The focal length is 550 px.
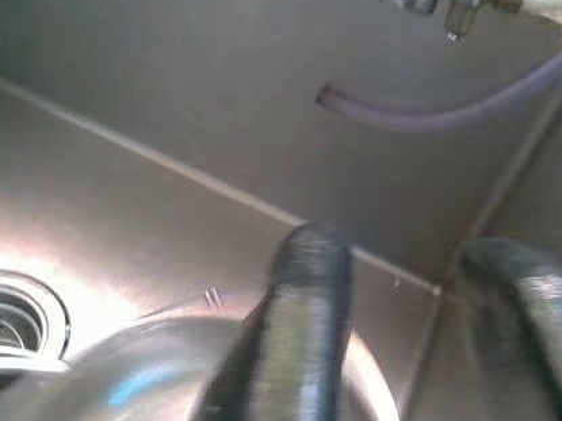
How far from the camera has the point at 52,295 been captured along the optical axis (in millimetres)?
386

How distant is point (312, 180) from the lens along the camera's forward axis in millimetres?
422

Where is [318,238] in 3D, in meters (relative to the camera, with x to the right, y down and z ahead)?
(0.006, 0.005, 0.091)

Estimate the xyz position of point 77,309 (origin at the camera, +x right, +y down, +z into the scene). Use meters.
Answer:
(-0.141, 0.069, 0.383)

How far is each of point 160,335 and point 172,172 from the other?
11.82 inches

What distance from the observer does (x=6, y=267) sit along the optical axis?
1.306 feet

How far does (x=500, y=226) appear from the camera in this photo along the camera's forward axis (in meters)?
0.30

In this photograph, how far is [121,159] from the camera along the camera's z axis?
1.595ft

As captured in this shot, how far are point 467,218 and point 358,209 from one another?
0.09 meters

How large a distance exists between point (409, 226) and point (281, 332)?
0.35m

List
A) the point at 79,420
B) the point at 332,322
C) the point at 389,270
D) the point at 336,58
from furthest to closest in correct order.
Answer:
the point at 389,270, the point at 336,58, the point at 79,420, the point at 332,322

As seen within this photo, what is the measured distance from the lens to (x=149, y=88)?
0.45 meters

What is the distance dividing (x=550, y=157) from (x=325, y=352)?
23.4cm

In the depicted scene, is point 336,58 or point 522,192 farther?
point 336,58

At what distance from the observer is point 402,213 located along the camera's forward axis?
0.40 m

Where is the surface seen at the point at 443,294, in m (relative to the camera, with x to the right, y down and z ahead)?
(0.126, 0.065, 0.405)

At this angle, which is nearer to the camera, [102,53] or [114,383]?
[114,383]

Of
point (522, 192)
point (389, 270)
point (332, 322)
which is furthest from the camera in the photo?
point (389, 270)

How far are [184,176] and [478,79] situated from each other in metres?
0.27

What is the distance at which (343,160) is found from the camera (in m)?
0.40

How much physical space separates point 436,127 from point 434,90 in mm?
25

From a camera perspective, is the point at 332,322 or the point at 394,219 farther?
the point at 394,219

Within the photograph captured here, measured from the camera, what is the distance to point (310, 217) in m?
0.44
